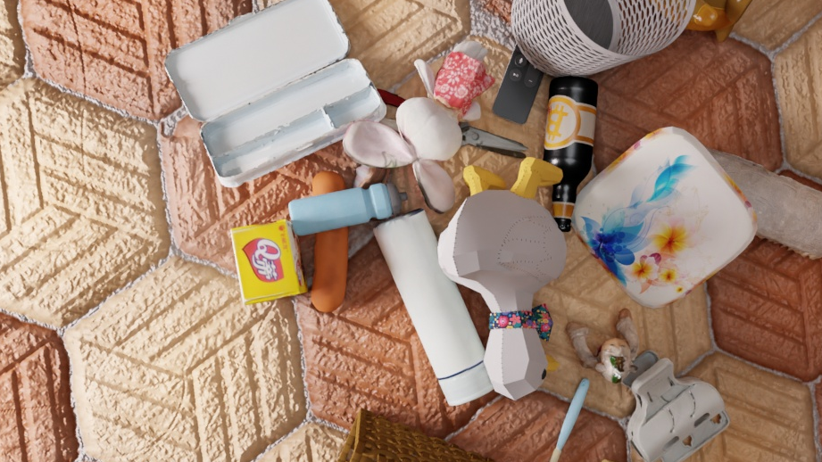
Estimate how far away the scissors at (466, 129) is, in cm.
98.7
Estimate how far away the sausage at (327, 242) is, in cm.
95.1
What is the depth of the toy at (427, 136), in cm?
93.5
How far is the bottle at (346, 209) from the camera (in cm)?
91.3
